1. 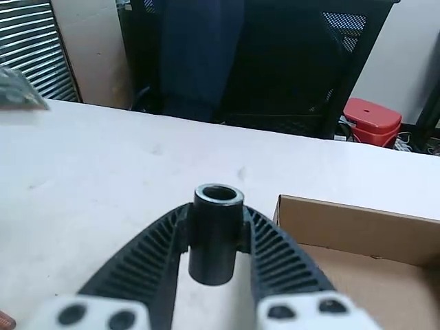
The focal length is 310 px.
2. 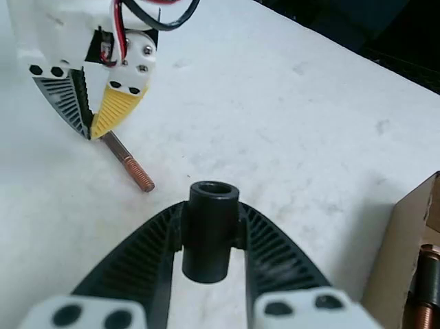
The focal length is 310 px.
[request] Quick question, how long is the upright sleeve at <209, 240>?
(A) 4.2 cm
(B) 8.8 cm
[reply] A
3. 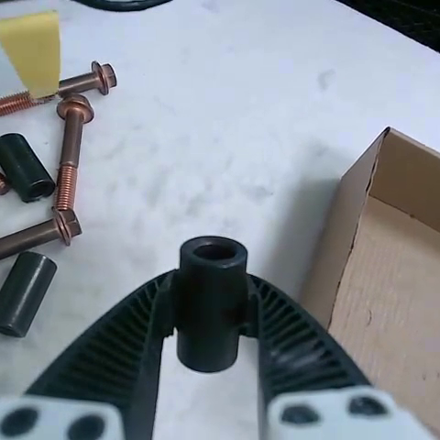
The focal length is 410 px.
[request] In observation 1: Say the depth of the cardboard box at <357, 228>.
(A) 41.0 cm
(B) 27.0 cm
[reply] B
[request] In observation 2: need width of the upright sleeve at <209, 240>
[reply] 2.2 cm.
